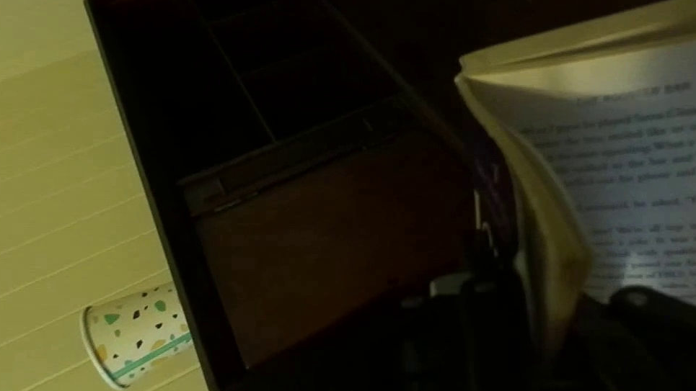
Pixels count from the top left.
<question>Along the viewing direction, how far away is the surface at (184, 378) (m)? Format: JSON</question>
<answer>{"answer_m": 0.659}</answer>
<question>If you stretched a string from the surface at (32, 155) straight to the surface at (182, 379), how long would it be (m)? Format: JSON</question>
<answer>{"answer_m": 0.561}</answer>
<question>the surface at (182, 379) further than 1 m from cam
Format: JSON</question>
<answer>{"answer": false}</answer>
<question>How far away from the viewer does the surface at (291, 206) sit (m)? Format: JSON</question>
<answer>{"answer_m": 0.447}</answer>
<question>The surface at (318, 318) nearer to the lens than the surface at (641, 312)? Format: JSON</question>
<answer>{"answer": false}</answer>
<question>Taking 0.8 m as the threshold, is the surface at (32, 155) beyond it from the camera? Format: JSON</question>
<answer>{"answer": true}</answer>
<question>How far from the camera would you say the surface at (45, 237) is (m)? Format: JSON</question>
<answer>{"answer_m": 0.854}</answer>
